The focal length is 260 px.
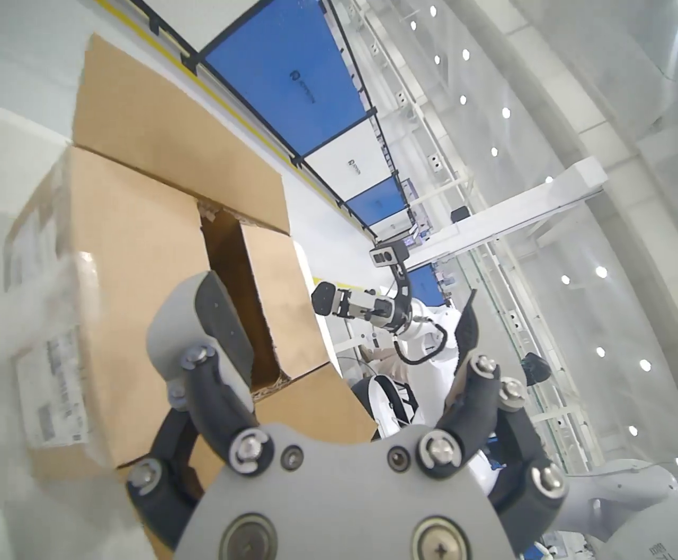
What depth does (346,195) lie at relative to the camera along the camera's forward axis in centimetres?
423.7

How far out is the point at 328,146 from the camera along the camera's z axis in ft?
10.167

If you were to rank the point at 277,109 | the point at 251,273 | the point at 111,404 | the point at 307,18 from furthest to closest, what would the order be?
the point at 277,109
the point at 307,18
the point at 251,273
the point at 111,404

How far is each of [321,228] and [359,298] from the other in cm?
286.4

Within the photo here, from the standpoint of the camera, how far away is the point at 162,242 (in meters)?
0.224

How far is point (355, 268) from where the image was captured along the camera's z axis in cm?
387.1

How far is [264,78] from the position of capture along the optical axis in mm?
2105

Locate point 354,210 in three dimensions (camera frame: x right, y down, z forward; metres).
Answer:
(0.165, -1.320, 4.806)

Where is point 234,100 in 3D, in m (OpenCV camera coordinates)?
(-1.022, -1.633, 2.228)

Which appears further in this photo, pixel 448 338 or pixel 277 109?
pixel 277 109

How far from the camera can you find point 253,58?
6.324 ft

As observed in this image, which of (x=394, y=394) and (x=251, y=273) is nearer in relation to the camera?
(x=251, y=273)

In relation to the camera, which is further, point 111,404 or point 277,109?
point 277,109

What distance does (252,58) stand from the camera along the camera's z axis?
1925 mm

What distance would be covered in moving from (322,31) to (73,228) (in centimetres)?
258.1

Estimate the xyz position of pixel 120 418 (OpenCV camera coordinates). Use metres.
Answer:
(-0.144, 0.088, 0.151)

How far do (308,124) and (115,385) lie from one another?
10.187 ft

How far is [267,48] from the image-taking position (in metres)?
1.891

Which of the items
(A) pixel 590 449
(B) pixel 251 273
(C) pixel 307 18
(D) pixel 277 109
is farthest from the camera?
(A) pixel 590 449

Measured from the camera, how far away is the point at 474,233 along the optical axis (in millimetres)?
5795

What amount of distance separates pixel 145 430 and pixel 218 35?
8.358 ft

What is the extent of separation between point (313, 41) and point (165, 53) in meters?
1.103

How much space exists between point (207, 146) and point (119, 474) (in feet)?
1.091
